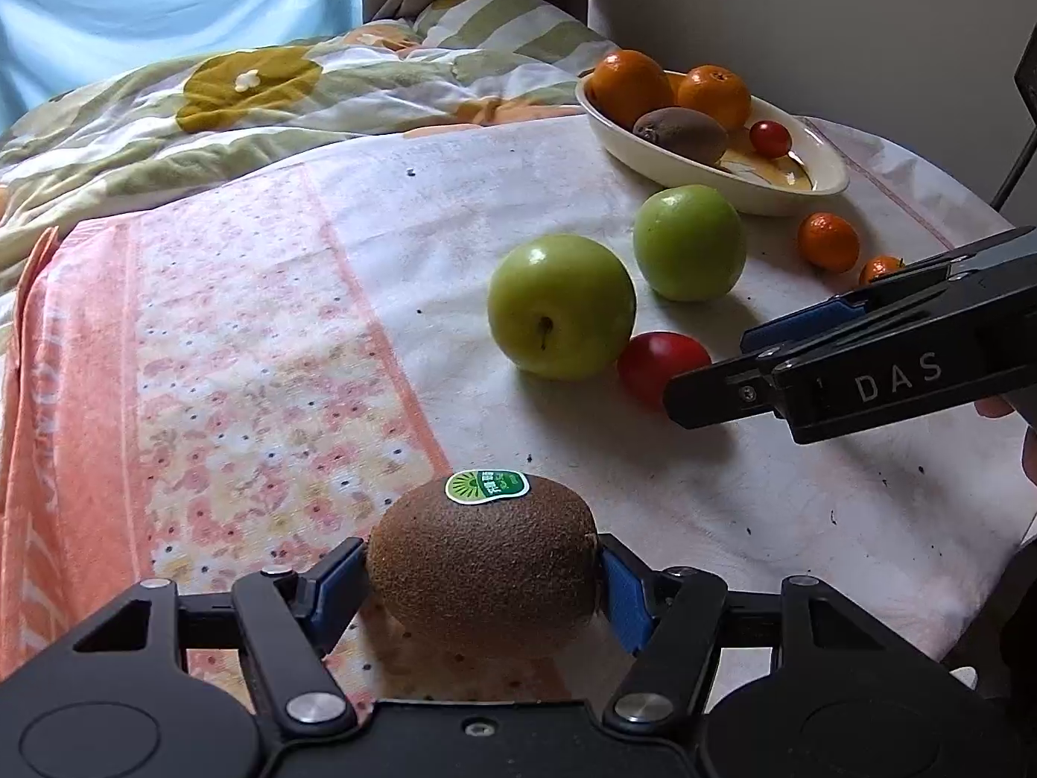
1. Would a depth camera at this viewpoint give the green apple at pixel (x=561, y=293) a lesser depth reading than the kiwi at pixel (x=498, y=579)?
No.
2. Does the kiwi miss out on being the less distant of it and the green apple from the lens?
No.
